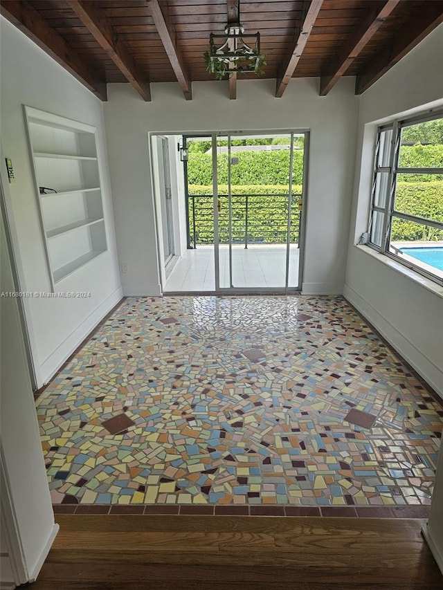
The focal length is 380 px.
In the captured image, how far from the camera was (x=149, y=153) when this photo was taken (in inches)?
180

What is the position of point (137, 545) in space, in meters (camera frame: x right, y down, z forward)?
(-0.35, 1.04, 1.59)

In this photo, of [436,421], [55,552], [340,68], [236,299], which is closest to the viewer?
[55,552]

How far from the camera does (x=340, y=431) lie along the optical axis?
7.69 feet

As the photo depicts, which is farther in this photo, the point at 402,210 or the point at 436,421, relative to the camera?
the point at 402,210

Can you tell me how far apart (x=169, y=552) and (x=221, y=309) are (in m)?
3.08

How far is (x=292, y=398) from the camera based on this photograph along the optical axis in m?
2.69

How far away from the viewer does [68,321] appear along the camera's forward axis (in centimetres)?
347

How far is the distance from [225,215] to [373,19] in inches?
103

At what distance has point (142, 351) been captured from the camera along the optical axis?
3439 mm

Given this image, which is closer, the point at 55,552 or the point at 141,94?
the point at 55,552

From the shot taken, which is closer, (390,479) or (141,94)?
(390,479)

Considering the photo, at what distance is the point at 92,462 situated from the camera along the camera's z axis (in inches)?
84.0

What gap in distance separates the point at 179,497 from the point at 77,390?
4.36 feet

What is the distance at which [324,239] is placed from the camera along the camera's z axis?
4793 millimetres

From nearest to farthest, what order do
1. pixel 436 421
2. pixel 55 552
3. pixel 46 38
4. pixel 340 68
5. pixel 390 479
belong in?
pixel 55 552
pixel 390 479
pixel 436 421
pixel 46 38
pixel 340 68

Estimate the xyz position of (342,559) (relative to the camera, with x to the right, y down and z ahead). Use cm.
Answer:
(48, 104, 151)

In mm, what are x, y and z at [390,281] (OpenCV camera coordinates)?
(1568, -129, 3568)

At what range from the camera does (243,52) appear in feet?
8.44

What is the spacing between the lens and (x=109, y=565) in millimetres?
1504

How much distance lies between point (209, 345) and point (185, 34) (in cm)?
266

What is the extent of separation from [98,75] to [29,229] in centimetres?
223

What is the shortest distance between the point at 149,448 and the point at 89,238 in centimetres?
293
